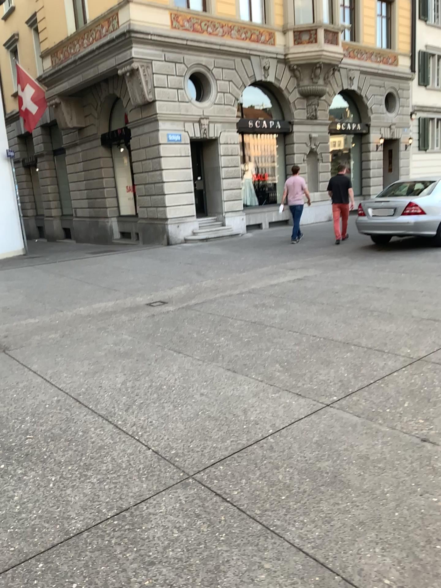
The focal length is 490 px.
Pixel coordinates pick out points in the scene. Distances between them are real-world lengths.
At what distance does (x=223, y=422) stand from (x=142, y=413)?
1.93 feet

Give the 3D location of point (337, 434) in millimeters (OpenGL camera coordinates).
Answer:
(672, -820, -2832)

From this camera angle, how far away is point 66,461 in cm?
279

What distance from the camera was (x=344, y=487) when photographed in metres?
2.34

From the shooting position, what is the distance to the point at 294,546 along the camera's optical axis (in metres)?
1.98

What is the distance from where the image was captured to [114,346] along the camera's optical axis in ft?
16.0

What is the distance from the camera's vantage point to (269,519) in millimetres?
2154

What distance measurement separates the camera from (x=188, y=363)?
4.26 m

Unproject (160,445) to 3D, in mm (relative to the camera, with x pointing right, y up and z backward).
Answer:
(-353, -893, -2855)

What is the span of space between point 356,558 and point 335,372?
1.96 m

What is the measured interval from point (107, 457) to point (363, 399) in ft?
5.47

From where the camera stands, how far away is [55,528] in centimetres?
223

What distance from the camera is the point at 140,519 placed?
2.24 metres

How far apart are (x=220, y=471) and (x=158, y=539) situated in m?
0.54

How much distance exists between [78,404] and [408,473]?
89.8 inches

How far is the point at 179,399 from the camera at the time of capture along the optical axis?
3496 millimetres

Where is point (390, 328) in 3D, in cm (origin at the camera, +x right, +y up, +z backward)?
(161, -35, -468)
